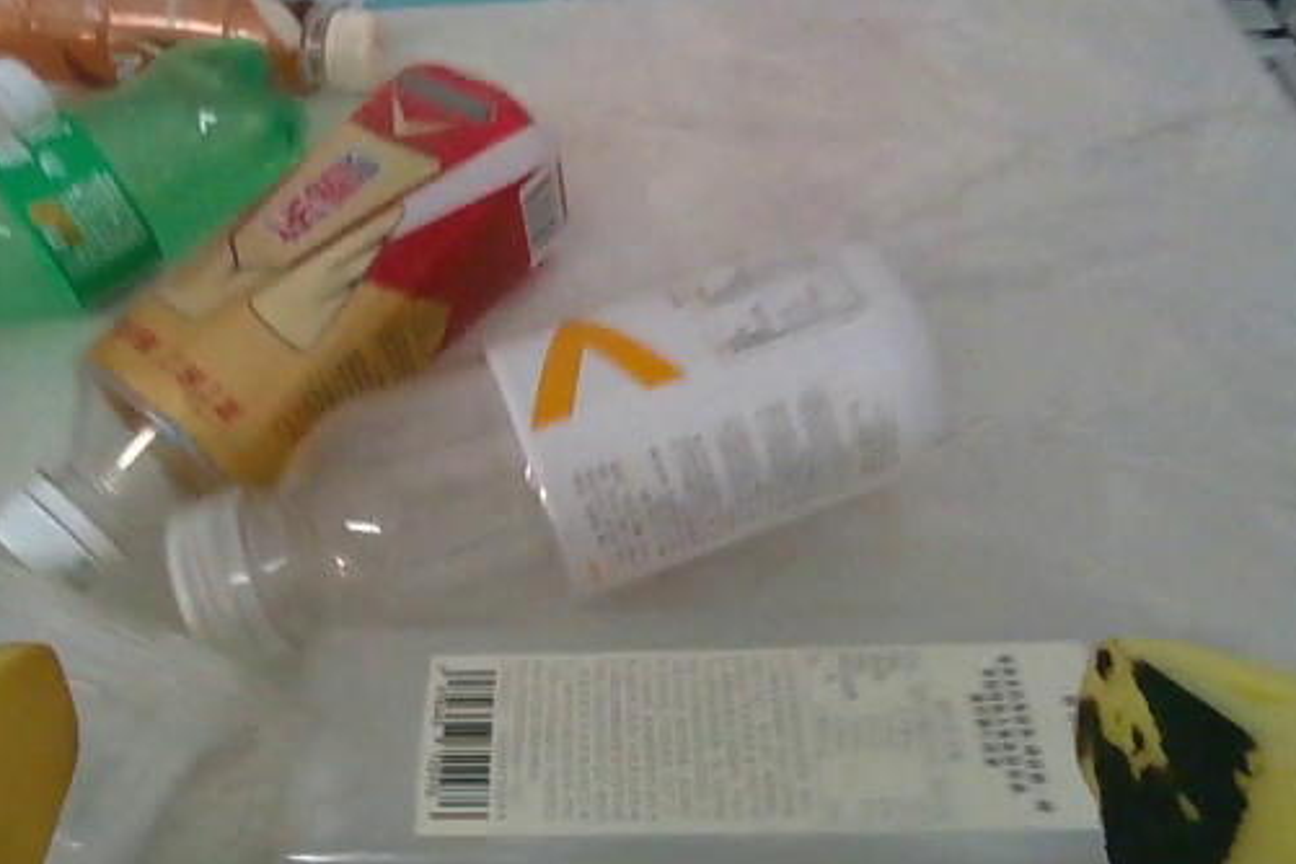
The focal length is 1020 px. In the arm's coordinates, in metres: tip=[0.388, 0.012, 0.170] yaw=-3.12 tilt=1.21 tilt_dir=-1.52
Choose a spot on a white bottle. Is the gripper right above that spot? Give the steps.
White bottle: at (624, 443)
Where the gripper would land: below the picture
Offset right in the picture ≈ 0.006 m
Offset up in the picture ≈ 0.095 m
Picture right, in the arm's axes = (cos(yaw), sin(yaw)) = (cos(-3.12), sin(-3.12)) = (-1.000, -0.022)
Picture up, in the arm's axes = (-sin(yaw), cos(yaw)) = (0.022, -1.000)
Move = offset right × picture right + offset up × picture up = 0.006 × (-1.000, -0.022) + 0.095 × (0.022, -1.000) = (-0.004, -0.095) m
Goal = tip + move = (0.388, 0.012) + (-0.004, -0.095) = (0.384, -0.083) m
Length of the move = √((-0.004)² + (-0.095)²) = 0.095 m
Lined up (within 0.02 m)? 0.095 ≥ 0.02, so no
